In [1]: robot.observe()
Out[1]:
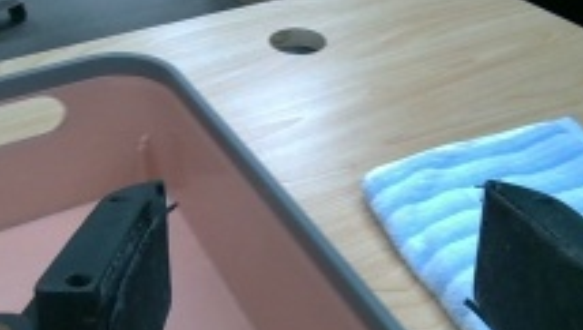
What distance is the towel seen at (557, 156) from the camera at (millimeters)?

About 370 mm.

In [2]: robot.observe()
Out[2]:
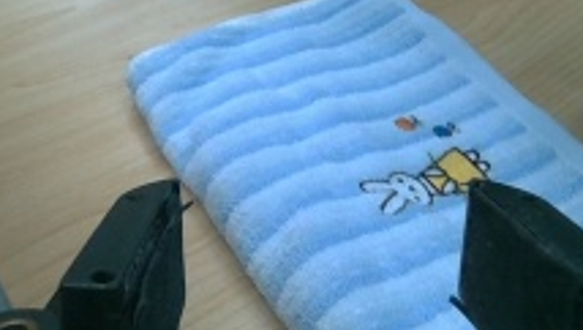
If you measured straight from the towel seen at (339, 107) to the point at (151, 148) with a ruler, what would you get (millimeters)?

About 86 mm.

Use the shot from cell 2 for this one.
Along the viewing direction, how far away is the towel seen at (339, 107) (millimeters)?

About 266 mm.

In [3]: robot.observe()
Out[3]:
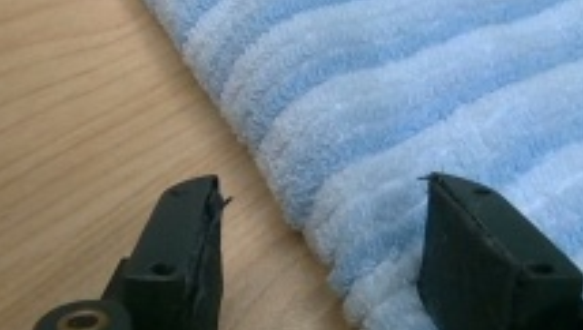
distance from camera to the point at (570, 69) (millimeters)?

About 148 mm.

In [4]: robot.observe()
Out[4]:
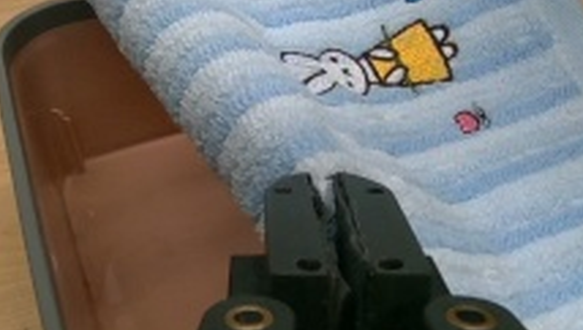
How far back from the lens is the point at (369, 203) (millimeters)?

About 99 mm.

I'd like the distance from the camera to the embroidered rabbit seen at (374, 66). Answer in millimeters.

About 189 mm.

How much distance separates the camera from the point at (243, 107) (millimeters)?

About 139 mm.

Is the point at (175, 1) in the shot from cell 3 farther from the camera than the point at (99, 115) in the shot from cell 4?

No.

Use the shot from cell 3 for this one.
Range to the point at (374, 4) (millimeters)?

About 147 mm.

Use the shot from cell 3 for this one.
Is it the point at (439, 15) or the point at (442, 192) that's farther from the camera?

The point at (439, 15).

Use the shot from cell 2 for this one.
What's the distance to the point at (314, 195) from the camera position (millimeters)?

About 223 mm.

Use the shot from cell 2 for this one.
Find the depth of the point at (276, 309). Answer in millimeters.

About 202 mm.

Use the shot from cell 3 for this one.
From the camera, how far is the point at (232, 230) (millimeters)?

About 128 mm.

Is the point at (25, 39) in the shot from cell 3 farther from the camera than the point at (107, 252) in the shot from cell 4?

No.

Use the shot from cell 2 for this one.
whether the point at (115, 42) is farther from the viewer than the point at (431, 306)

Yes.

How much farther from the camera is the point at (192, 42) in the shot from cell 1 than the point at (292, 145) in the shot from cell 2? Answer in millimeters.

267 mm.

